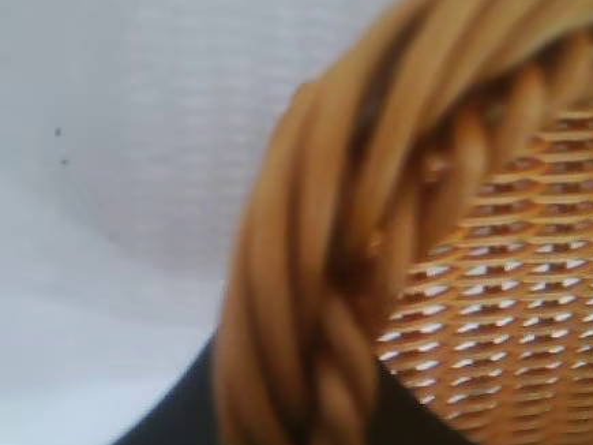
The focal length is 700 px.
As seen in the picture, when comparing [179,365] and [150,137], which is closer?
[150,137]

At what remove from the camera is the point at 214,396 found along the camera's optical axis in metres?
0.090

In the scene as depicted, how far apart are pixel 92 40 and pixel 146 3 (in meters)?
0.017

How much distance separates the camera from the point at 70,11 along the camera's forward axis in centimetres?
18.0

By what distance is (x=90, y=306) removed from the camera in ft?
0.705

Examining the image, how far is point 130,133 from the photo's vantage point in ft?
0.649

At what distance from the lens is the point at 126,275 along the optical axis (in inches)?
8.46

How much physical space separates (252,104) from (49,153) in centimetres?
5.9

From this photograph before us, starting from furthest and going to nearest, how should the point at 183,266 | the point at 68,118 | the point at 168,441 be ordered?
the point at 183,266
the point at 68,118
the point at 168,441

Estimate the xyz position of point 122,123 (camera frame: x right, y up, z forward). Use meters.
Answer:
(-0.049, 0.028, 0.196)

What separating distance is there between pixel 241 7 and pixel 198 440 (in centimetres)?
14.3

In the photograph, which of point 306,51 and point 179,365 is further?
point 179,365

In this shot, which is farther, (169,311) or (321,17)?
(169,311)

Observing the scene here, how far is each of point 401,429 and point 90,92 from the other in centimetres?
14.1

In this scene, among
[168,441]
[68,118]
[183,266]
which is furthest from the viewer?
[183,266]

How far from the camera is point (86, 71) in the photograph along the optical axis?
0.613ft

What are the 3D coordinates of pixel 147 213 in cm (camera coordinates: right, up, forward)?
(-4.4, 0.3, 20.9)

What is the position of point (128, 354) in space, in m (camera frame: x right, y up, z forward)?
(-0.054, -0.042, 0.226)

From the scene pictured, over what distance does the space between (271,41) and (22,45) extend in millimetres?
67

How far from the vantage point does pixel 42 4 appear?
6.97 inches

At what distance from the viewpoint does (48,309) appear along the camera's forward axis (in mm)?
211

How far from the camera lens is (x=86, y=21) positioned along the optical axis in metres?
0.182
